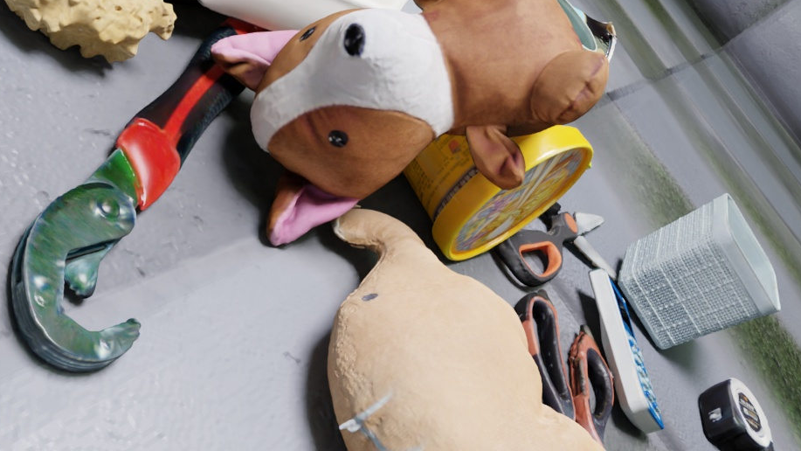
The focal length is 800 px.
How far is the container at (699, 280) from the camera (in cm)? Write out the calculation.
Edges: (635, 314), (762, 247)
True size across the view ≈ 12.7 cm
Size in pixels = sqrt((762 - 635)^2 + (314 - 247)^2) = 144 px
Depth = focal length * true size / size in pixels = 800 * 12.7 / 144 = 70.6 cm
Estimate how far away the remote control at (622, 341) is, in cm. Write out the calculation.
Edges: (597, 269), (647, 433)
True size across the view ≈ 13.1 cm
Size in pixels = sqrt((647 - 597)^2 + (433 - 269)^2) = 171 px
Depth = focal length * true size / size in pixels = 800 * 13.1 / 171 = 61.3 cm
